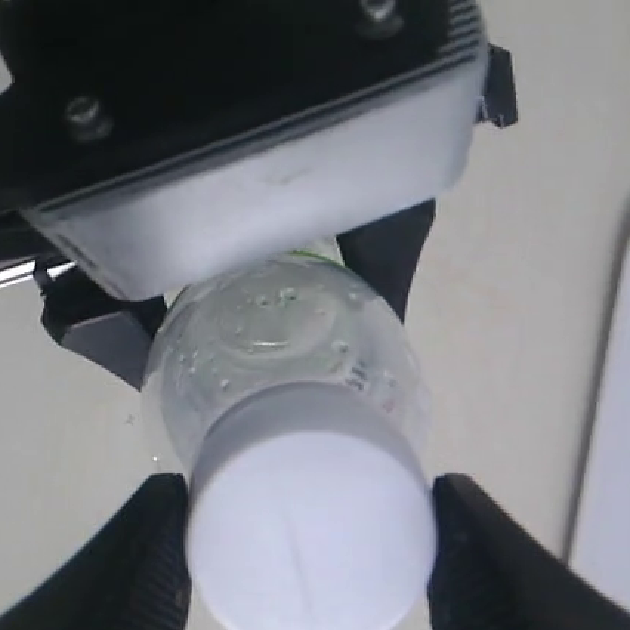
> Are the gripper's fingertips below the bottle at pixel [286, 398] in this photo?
yes
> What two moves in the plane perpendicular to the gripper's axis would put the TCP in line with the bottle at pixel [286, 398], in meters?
0.004 m left, 0.021 m up
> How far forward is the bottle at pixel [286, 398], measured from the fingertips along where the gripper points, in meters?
0.006 m
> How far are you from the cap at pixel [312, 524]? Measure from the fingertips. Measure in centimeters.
1.6 cm
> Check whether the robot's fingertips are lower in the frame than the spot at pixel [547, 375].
yes
